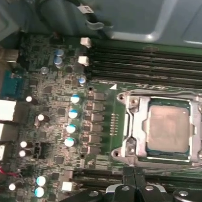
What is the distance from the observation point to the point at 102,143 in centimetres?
18.8

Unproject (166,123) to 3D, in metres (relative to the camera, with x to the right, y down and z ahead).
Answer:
(0.062, 0.021, 0.180)

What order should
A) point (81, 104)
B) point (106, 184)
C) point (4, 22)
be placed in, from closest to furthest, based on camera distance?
point (4, 22), point (106, 184), point (81, 104)

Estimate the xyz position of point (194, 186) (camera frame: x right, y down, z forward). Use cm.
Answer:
(8.4, 7.8, 16.8)

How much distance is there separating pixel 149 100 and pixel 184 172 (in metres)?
0.075

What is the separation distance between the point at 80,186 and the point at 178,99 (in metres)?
0.122

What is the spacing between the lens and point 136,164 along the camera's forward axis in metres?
0.180

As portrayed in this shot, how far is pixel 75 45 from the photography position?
0.212 meters

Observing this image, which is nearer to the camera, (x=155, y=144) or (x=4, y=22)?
(x=4, y=22)

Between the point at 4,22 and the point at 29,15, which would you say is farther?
the point at 29,15

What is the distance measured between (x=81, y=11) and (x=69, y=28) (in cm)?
3.2

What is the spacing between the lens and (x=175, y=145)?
0.175 m

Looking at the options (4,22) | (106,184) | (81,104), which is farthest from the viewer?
(81,104)

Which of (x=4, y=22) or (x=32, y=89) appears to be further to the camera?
(x=32, y=89)

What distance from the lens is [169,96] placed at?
0.627 feet

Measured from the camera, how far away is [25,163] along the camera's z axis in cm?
18.9

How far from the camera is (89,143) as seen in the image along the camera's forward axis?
188 millimetres

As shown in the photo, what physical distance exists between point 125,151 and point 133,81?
69 mm

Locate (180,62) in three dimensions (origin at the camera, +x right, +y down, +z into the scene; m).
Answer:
(0.084, -0.041, 0.198)

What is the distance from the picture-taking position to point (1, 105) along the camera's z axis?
0.172 metres

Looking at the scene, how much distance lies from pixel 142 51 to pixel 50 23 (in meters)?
0.096

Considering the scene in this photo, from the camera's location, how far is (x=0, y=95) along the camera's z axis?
19.1cm

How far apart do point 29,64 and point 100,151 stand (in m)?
0.116
